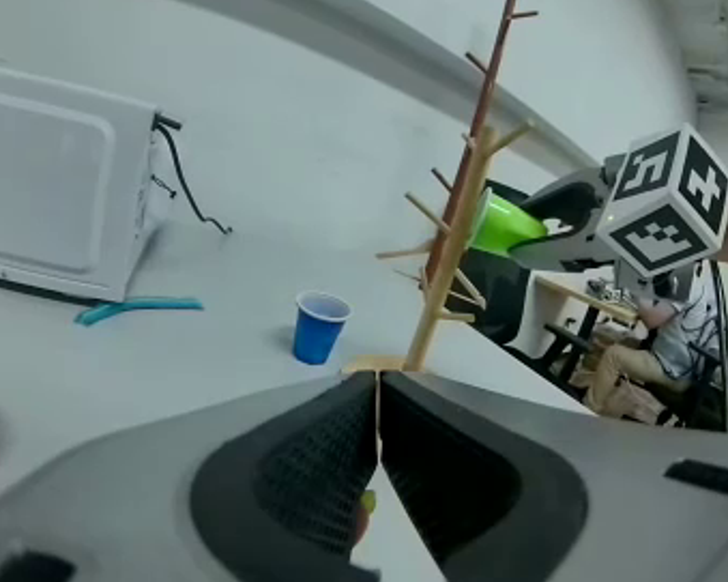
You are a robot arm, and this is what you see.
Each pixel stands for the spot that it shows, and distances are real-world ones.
The direct distance between the spot at (119, 417) and the spot at (507, 226) works out to 405 mm.
The 3D distance between the spot at (658, 209) and the spot at (447, 147) comes to 1149 mm.
From where the picture was taken, the spot at (323, 41) is about 804 mm away.
distance from the spot at (348, 473) to the spot at (273, 306) is roughly 464 mm
From the camera, the spot at (119, 417) is more distant than the spot at (658, 209) by 90 mm.
Relative to the camera, the spot at (273, 306) sits at a depth of 541 mm.
